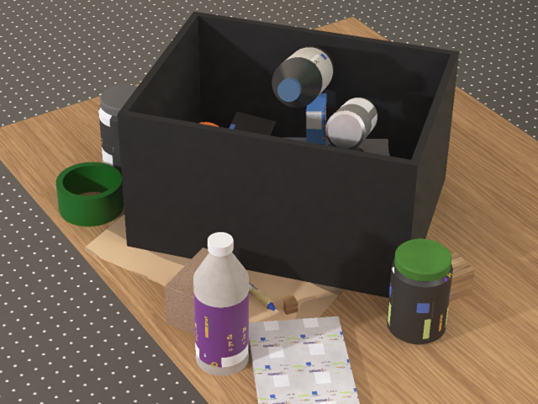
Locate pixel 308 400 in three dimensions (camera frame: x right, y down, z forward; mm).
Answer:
(48, 240, 1538)

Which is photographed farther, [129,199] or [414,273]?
[129,199]

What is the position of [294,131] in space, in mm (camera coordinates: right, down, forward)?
(39, -108, 1952)

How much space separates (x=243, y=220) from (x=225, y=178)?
7.0 centimetres

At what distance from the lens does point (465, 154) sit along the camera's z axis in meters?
1.988

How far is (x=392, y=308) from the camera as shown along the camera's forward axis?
1619 millimetres

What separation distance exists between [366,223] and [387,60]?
302 mm

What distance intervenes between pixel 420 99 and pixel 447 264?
361 millimetres

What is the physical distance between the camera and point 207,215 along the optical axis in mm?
1715

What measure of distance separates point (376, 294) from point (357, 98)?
10.78 inches

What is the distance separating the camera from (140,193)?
68.02 inches

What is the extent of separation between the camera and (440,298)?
1.589m

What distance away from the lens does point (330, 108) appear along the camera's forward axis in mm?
1909

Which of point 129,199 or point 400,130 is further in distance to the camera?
point 400,130

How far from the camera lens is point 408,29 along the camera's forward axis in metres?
3.994

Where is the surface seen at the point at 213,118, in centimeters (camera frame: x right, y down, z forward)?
(-8.6, -13.1, 198.2)

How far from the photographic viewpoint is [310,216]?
1665 millimetres

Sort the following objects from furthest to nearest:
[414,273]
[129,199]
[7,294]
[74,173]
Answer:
[7,294] → [74,173] → [129,199] → [414,273]

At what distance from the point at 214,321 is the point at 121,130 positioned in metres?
0.307

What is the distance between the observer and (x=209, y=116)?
6.505 ft

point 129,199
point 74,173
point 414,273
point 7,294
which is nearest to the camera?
point 414,273

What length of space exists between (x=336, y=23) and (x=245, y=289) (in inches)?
36.56
